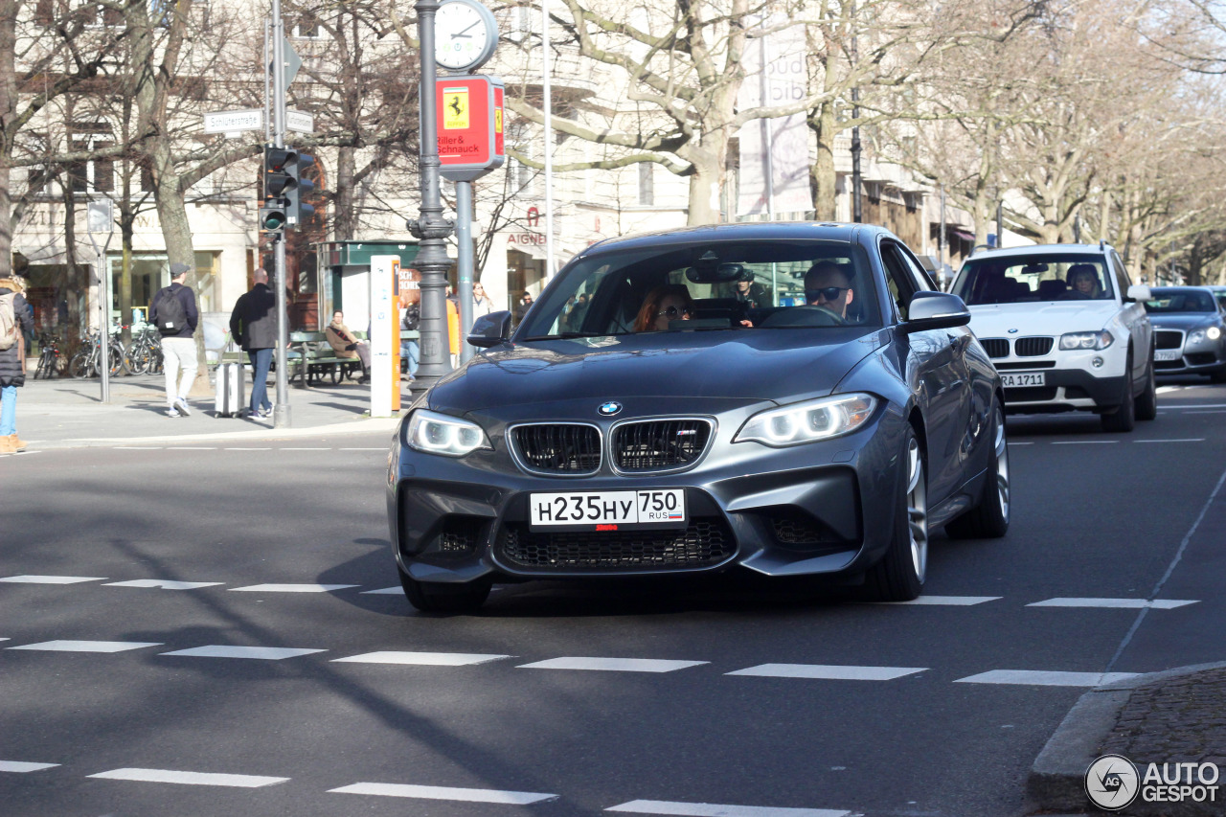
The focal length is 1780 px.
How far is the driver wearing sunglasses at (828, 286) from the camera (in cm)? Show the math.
Edges: (845, 265), (845, 319)
Real size ~ 24.6 cm
Apparent size = 319 - 265 = 54 px
Depth = focal length * real size / apparent size = 1780 * 24.6 / 54 = 810.9 cm
